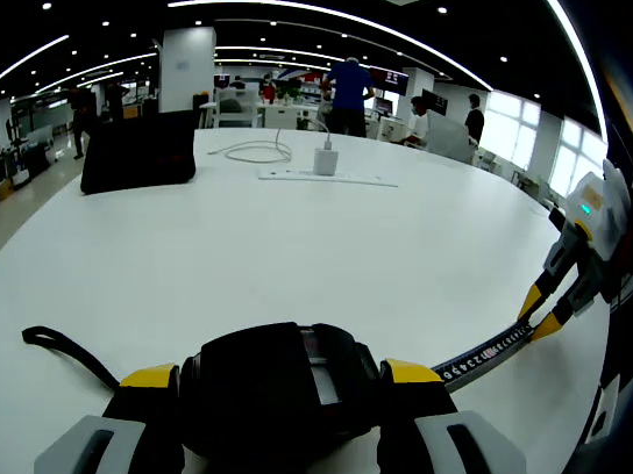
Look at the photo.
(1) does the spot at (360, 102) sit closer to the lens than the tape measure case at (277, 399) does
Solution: no
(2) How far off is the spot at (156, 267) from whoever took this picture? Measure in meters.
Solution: That's 0.198 m.
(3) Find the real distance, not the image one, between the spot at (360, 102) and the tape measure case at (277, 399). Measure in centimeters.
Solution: That's roughly 333.1 cm.
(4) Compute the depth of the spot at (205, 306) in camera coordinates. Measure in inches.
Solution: 6.9 in.
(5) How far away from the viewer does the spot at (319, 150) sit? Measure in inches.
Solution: I'd estimate 17.7 in.
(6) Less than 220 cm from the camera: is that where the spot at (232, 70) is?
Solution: no
